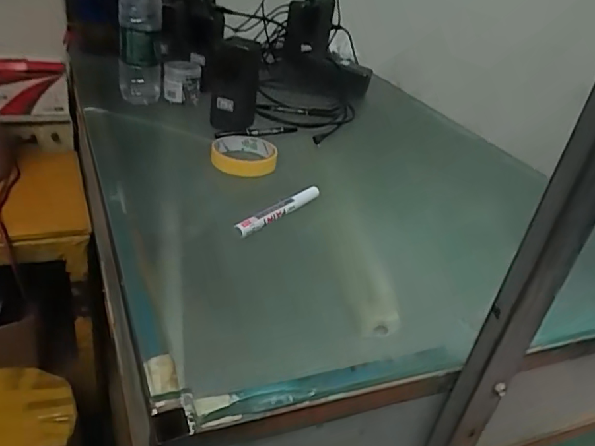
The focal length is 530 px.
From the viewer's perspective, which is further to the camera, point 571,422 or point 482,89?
point 482,89

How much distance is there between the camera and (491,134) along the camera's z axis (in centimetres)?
193.1

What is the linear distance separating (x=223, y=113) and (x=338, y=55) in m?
0.666

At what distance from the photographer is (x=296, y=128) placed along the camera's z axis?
2.866 ft

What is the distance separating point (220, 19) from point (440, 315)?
0.662m

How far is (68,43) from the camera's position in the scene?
112.8cm

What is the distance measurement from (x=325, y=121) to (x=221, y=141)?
0.243 meters

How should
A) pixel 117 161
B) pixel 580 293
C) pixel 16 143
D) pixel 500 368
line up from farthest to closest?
pixel 16 143, pixel 117 161, pixel 580 293, pixel 500 368

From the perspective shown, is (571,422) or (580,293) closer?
(580,293)

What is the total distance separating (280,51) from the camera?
4.351ft

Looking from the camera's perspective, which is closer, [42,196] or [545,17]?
[42,196]

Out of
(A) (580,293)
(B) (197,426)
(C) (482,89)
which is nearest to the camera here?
(B) (197,426)

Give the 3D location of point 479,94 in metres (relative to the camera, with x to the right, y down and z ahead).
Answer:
(0.607, -0.432, 1.794)

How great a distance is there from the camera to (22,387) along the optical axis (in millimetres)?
836

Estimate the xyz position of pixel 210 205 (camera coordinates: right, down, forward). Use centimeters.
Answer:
(-11.8, -2.4, 70.7)

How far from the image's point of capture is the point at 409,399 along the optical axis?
1.499 ft

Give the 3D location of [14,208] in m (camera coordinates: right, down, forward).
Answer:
(-0.551, -0.029, 0.990)

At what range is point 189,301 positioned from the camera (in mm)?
688

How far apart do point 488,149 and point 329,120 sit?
0.265 meters

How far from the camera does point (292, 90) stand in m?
1.079

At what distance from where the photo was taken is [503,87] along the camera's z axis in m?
1.765

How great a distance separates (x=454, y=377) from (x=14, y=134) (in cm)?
94.7

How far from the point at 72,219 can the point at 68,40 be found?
418mm
